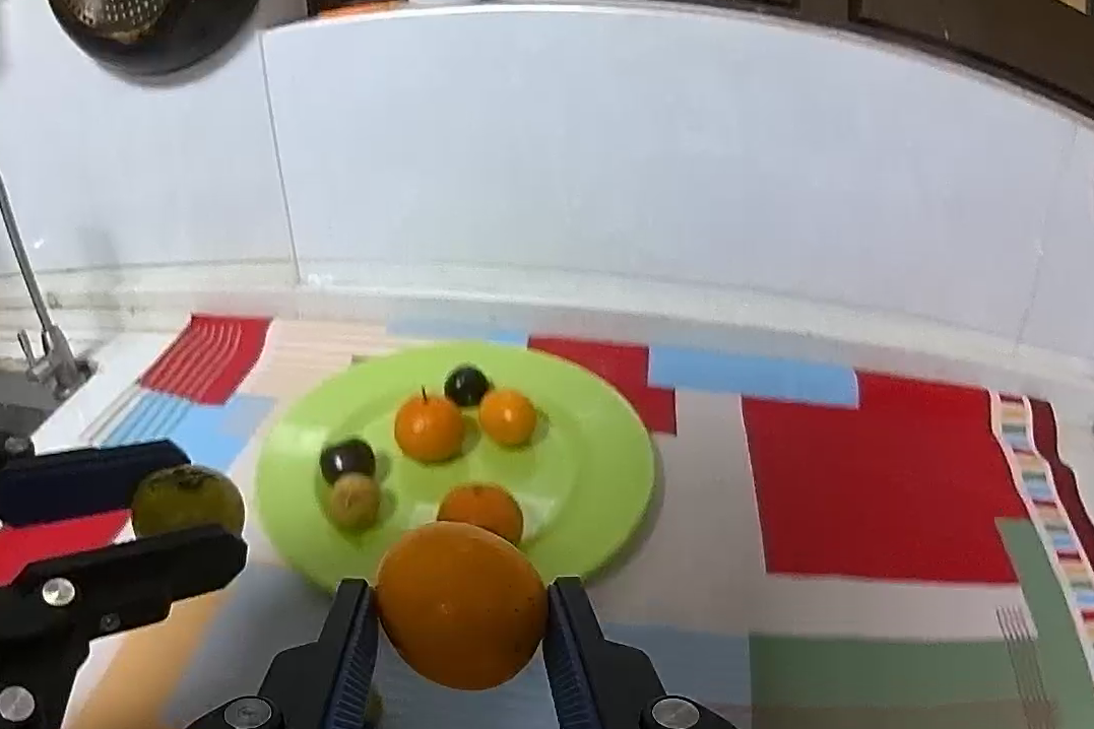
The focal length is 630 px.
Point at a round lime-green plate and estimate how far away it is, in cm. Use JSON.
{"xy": [582, 482], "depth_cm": 33.0}
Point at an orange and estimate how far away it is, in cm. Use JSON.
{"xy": [458, 597], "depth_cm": 10.7}
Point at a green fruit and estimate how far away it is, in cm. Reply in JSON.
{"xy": [182, 496], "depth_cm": 14.1}
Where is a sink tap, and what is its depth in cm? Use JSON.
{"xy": [57, 363], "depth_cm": 47.2}
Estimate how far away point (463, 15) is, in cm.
32.9
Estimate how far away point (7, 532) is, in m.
0.31
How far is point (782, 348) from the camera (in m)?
0.40
